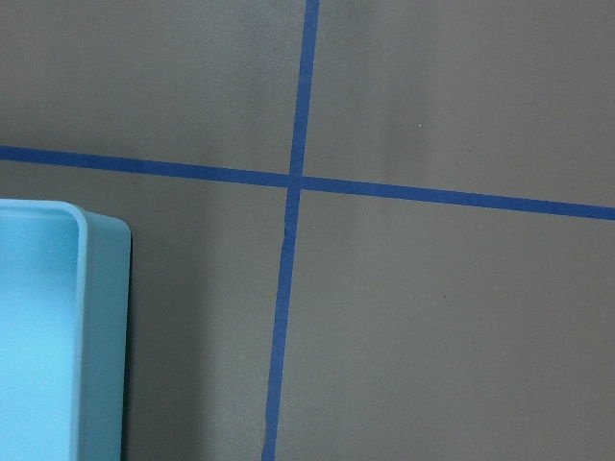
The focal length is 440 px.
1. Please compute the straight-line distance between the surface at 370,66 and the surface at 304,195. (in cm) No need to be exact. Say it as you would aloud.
eleven centimetres
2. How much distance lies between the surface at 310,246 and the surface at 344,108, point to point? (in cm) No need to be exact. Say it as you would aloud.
eleven centimetres
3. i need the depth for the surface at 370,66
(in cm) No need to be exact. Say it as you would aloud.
thirty-four centimetres
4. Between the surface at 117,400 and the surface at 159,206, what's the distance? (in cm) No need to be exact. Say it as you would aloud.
fourteen centimetres
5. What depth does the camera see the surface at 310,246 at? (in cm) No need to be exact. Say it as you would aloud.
thirty-four centimetres
